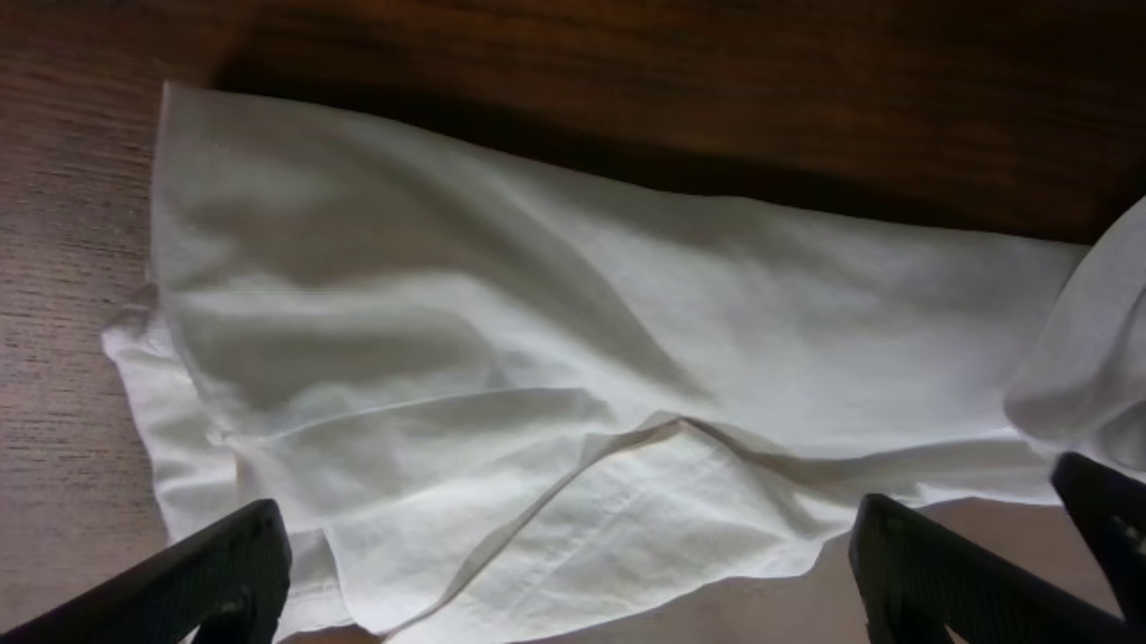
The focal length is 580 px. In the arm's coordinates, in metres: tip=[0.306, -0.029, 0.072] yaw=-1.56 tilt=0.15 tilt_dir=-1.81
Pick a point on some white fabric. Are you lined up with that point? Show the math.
White fabric: at (566, 383)
Where the gripper would land: (537, 341)
Offset right in the image ≈ 0.009 m
Offset up in the image ≈ -0.015 m
Image right, in the arm's axes = (cos(yaw), sin(yaw)) = (cos(-1.56), sin(-1.56)) = (0.011, -1.000)
Image up, in the arm's axes = (-sin(yaw), cos(yaw)) = (1.000, 0.011)
Move = offset right × image right + offset up × image up = 0.009 × (0.011, -1.000) + (-0.015) × (1.000, 0.011) = (-0.015, -0.009) m
New position = tip + move = (0.306, -0.029) + (-0.015, -0.009) = (0.291, -0.038) m
Distance to move = √((-0.015)² + (-0.009)²) = 0.017 m
Lined up (within 0.02 m)? 0.017 < 0.02, so yes
